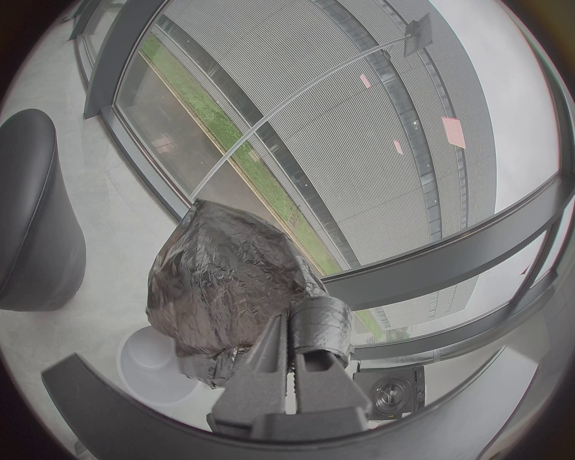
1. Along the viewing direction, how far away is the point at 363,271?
Close to 65.0 cm.
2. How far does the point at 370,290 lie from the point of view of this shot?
Estimated at 56.9 cm.
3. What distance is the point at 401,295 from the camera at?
Estimated at 47.8 cm.
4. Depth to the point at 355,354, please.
Close to 143.3 cm.
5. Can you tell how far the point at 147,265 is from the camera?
Roughly 45.5 cm.
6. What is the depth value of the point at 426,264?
48.3 cm.
